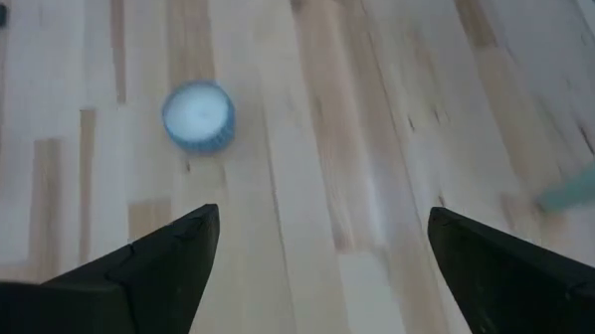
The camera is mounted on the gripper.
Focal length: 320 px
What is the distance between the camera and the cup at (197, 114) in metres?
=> about 0.280 m
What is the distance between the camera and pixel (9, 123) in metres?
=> about 0.310 m
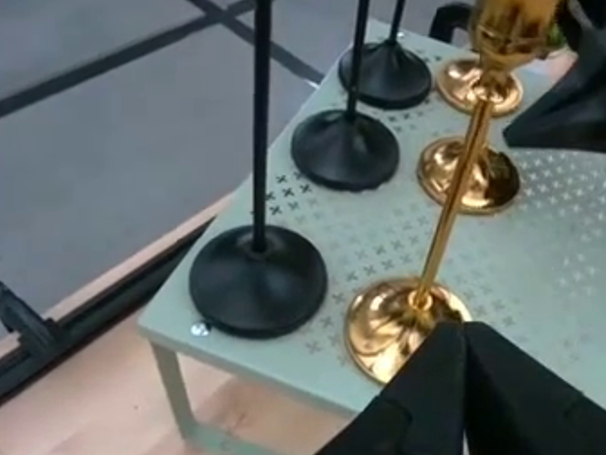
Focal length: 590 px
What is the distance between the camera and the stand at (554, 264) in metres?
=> about 0.324 m
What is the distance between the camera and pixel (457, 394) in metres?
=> about 0.072 m
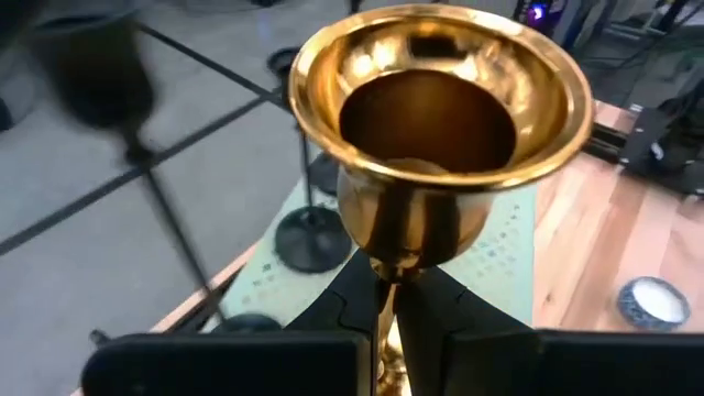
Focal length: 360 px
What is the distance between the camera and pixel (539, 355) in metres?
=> about 0.035 m
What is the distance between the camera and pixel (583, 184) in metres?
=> about 0.593 m
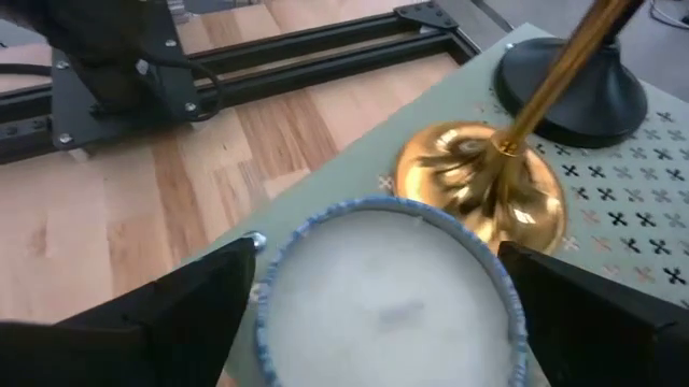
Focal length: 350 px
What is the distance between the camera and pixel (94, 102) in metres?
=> about 0.326 m
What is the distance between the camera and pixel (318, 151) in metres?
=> about 0.344 m
